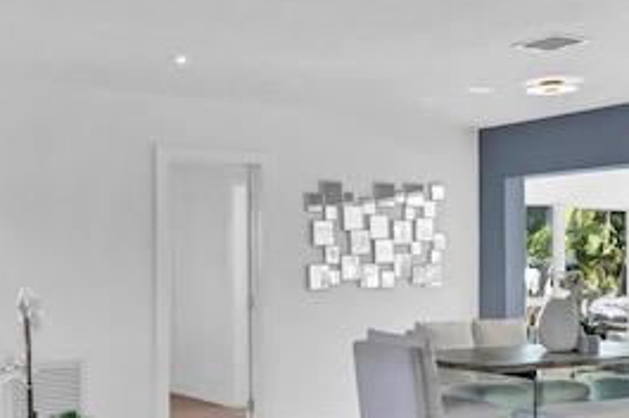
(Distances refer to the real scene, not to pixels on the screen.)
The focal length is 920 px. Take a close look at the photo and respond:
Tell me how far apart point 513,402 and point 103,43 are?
2961 millimetres

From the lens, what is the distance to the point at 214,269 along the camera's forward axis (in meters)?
9.14

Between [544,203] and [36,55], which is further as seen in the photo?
[544,203]

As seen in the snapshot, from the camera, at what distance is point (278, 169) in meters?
6.99

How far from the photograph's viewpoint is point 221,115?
6.66 m

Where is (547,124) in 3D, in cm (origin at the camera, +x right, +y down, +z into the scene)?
(185, -67, 771)

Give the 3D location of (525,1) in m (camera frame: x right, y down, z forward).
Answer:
(0.94, -0.93, 4.35)

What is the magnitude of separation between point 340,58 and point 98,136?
5.71 ft

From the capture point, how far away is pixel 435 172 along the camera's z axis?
7948 mm

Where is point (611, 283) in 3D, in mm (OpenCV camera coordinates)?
(3210, 833, 10397)

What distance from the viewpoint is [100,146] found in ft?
19.8

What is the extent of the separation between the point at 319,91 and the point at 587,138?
2314mm

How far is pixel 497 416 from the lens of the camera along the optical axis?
16.8 ft

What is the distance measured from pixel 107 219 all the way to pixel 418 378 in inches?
94.5

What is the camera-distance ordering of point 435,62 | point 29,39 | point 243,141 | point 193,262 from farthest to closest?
point 193,262
point 243,141
point 435,62
point 29,39

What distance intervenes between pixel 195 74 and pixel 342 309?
245cm

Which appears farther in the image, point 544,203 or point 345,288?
point 544,203

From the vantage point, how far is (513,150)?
7.96 metres

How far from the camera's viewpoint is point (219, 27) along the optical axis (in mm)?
4648

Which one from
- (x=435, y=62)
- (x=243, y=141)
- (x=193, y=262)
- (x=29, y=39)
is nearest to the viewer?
(x=29, y=39)

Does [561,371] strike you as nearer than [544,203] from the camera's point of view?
Yes

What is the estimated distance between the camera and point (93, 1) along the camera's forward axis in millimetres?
4106

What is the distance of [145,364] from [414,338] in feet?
6.40
